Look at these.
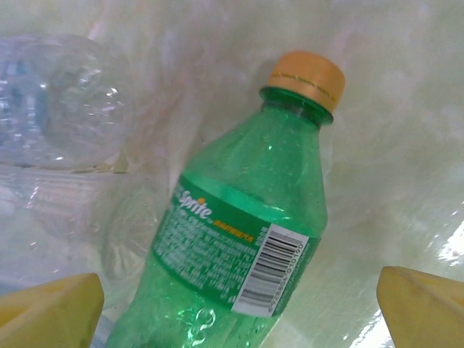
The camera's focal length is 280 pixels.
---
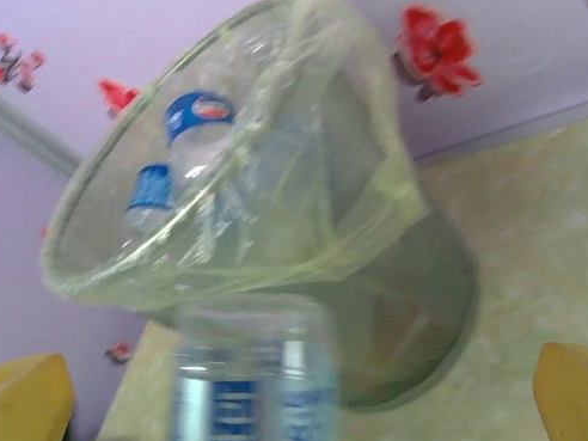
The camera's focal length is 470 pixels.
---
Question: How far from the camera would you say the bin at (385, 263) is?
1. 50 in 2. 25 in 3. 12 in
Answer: 3

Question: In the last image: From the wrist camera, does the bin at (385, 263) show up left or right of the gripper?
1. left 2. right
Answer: 2

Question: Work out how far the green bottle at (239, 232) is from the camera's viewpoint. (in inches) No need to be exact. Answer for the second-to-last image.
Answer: 4 in

